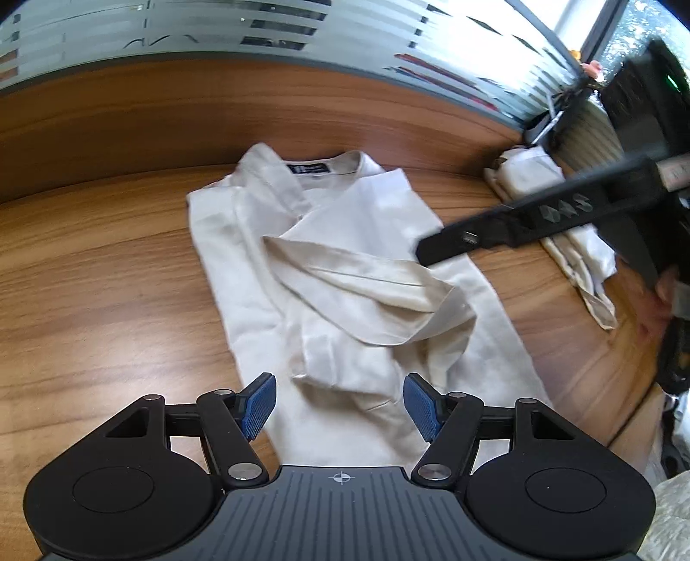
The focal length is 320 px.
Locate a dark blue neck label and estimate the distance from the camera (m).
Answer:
[311,169], 0.357 m

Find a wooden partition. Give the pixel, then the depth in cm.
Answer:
[215, 108], 26.0 cm

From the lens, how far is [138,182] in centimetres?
26.3

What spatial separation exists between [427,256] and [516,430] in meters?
0.142

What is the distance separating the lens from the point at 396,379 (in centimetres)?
20.6

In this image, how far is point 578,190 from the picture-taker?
0.109 m

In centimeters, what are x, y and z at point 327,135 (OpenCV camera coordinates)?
(-2.3, -18.9, 35.2)

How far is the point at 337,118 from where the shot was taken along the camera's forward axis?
0.339 m

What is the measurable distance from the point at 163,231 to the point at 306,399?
0.183 m

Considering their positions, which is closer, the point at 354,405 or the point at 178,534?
the point at 178,534

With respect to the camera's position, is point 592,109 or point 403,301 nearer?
point 403,301

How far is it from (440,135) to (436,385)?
1.241 feet

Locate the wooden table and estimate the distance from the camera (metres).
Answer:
(108, 267), 0.200 metres

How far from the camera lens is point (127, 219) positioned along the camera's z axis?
0.767ft

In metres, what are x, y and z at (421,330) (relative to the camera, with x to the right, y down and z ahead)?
(0.050, 0.024, 0.206)

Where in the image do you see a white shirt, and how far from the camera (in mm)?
(380, 225), 328 mm

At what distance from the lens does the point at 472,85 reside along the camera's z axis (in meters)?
0.372

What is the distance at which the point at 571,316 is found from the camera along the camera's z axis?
0.373 metres

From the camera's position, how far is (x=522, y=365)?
10.72 inches

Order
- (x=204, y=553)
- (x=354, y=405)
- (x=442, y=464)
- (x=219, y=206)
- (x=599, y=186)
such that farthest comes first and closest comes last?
(x=219, y=206) > (x=354, y=405) > (x=599, y=186) > (x=442, y=464) > (x=204, y=553)

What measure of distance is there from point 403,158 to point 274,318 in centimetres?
33.6
